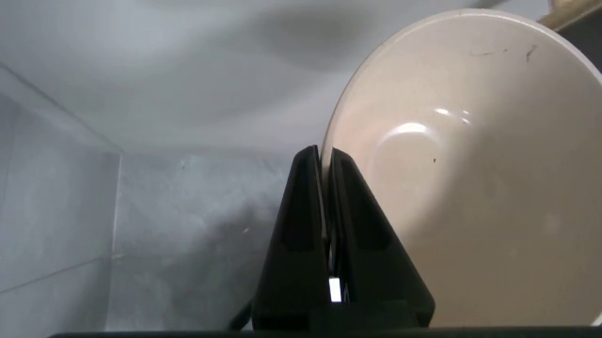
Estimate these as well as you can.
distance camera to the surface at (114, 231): 642 millimeters
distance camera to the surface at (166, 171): 674 millimeters
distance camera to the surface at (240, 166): 708 millimeters
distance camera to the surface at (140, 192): 659 millimeters
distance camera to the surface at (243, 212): 706 millimeters
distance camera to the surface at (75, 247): 480 millimeters
